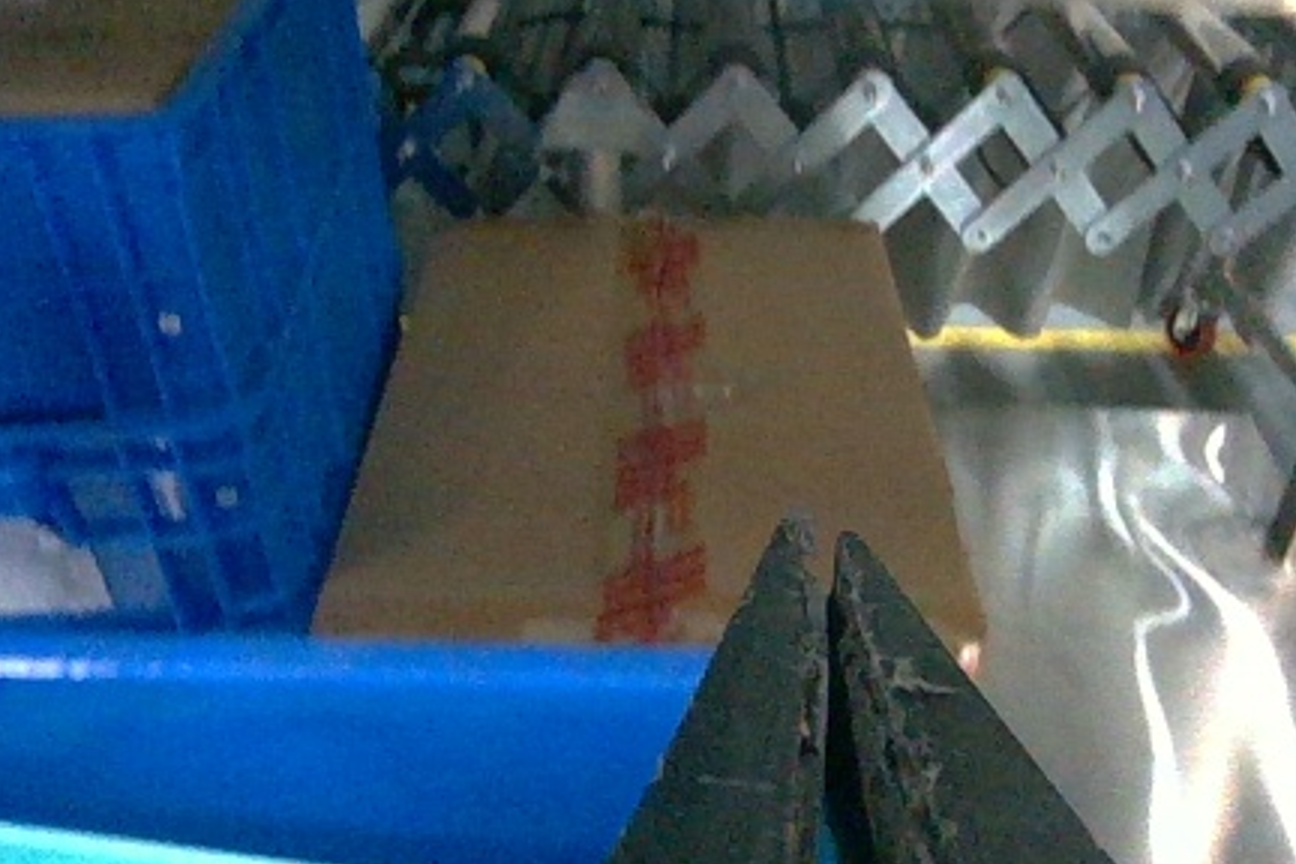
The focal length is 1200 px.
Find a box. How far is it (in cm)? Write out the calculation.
Position in the image: (625, 394)
Opposite edges: (380, 424), (935, 436)
Apparent span = √((935 - 380)² + (436 - 424)²) = 555 px
True span ≈ 37.1 cm
Depth = focal length × true span / apparent span = 1200 × 37.1 / 555 = 80.2 cm
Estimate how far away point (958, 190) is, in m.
1.073
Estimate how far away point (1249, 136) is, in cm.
105.0
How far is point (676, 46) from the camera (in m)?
1.075
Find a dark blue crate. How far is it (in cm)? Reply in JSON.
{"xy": [31, 268], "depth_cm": 53.6}
